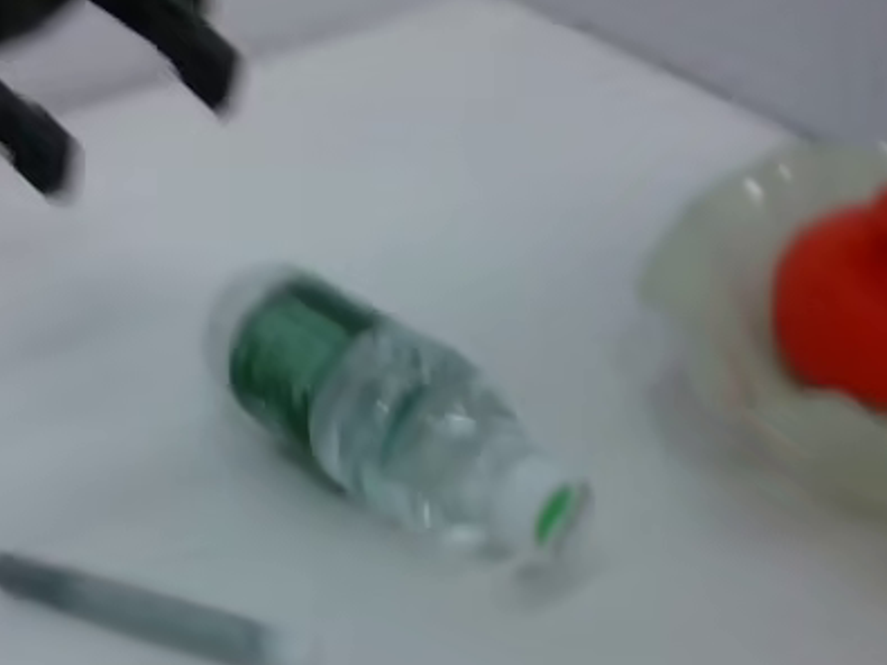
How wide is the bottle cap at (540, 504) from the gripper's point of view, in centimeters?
approximately 2.8 cm
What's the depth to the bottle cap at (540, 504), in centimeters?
approximately 42.4 cm
